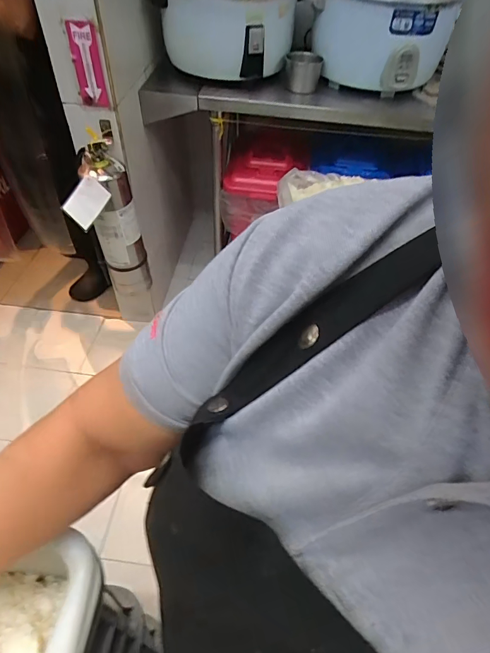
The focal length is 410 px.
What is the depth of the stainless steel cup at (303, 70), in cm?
134.0
